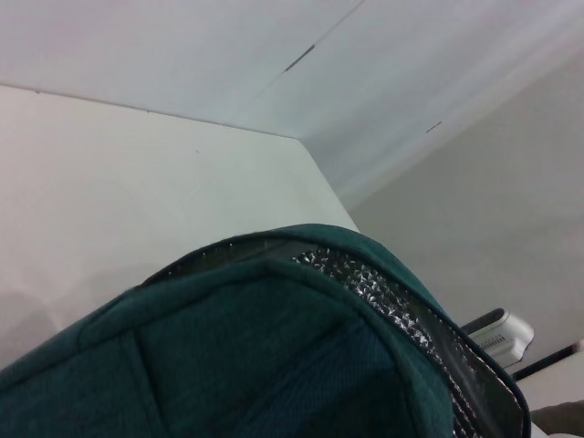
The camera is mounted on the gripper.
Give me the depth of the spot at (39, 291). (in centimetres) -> 34.5 cm.
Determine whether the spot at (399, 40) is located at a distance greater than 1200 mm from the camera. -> No.
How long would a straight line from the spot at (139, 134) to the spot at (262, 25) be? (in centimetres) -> 15.4 cm.
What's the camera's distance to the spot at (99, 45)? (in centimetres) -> 42.6 cm.
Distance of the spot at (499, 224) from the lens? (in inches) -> 64.3 in.
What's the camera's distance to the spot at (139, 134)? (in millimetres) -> 522 mm.
